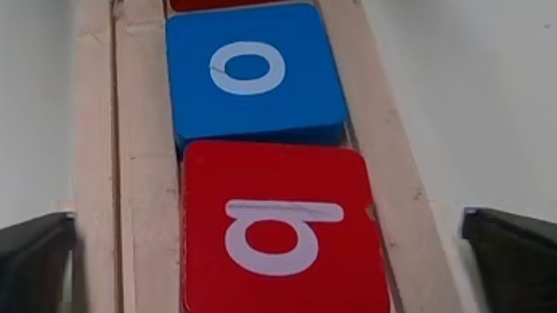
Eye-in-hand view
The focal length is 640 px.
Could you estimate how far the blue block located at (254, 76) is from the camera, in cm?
11.0 centimeters
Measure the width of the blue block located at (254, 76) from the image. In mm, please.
29 millimeters
